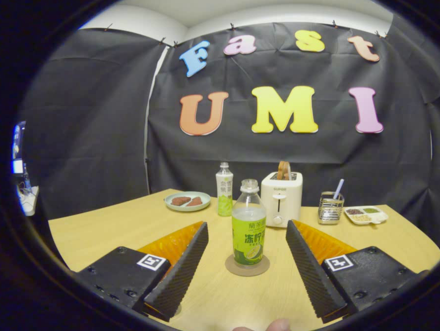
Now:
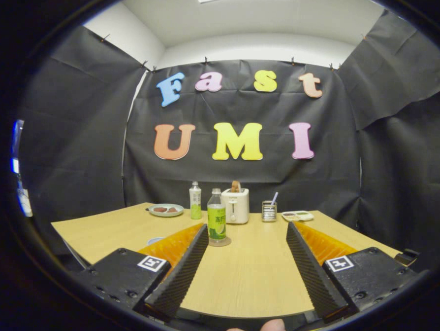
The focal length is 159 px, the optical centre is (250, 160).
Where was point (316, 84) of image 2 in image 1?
[370, 48]
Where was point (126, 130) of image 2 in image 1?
[148, 108]
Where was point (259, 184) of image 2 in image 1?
[313, 165]
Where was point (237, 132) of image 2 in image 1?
[283, 98]
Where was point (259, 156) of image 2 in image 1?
[313, 128]
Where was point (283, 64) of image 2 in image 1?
[325, 26]
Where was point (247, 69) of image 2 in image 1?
[284, 30]
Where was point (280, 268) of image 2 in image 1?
out of view
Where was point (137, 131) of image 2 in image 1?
[159, 107]
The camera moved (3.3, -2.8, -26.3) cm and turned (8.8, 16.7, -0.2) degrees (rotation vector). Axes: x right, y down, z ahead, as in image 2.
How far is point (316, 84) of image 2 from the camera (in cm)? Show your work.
Same point in image 1: (370, 48)
Lens distortion: too large to triangulate
Depth ≈ 107.6 cm
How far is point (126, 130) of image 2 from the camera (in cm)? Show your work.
Same point in image 1: (148, 108)
Lens distortion: too large to triangulate
Depth ≈ 101.1 cm
